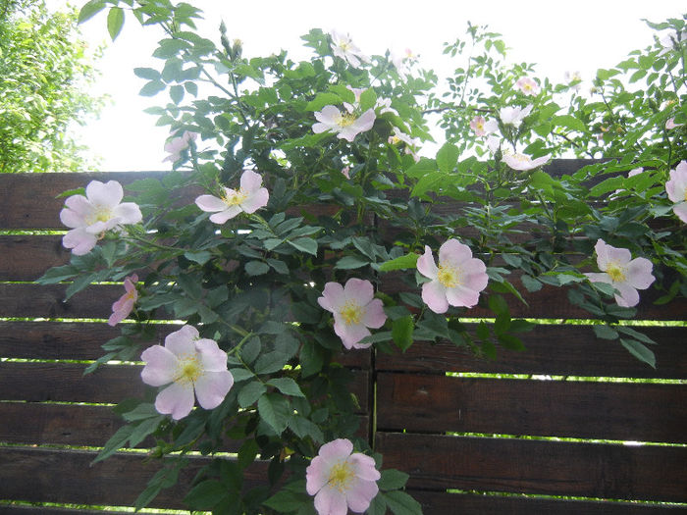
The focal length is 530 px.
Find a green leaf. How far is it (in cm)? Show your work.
Position in the image: (206, 494)
Edge pixels: (184, 502), (226, 487)
Apparent span = √((226 - 184)² + (502 - 487)²) = 45 px
True span ≈ 2.9 cm
Distance from the camera = focal length · true span / apparent span = 530 · 2.9 / 45 = 34.2 cm
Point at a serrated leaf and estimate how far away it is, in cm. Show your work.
Position in the image: (400, 263)
Edge pixels: (379, 268), (418, 258)
Apparent span = √((418 - 379)² + (268 - 258)²) = 40 px
True span ≈ 2.3 cm
Distance from the camera = focal length · true span / apparent span = 530 · 2.3 / 40 = 30.5 cm
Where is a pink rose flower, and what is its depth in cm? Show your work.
Position in the image: (186, 373)
Edge pixels: (142, 353), (228, 391)
Apparent span = √((228 - 142)² + (391 - 353)²) = 94 px
True span ≈ 5.3 cm
Distance from the camera = focal length · true span / apparent span = 530 · 5.3 / 94 = 29.9 cm
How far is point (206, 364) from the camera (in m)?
0.294
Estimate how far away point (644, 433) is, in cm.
51.6
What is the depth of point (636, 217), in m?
0.391
